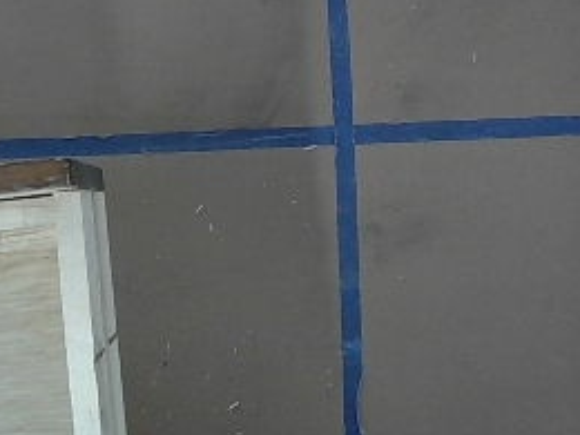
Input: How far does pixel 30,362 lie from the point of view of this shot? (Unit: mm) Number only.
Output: 328
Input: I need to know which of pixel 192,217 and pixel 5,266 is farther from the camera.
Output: pixel 192,217
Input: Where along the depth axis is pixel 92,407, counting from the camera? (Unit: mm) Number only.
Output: 330
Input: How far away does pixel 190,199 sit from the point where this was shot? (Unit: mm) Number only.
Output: 510
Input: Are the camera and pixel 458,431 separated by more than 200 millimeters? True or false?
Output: true
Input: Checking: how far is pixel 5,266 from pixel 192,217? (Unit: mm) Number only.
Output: 192
